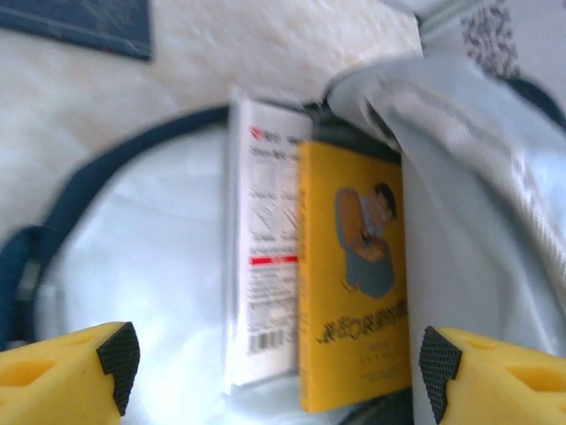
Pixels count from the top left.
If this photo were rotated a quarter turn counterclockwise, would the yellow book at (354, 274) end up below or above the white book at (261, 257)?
Above

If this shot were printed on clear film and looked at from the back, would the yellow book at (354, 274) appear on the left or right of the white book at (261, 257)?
Left

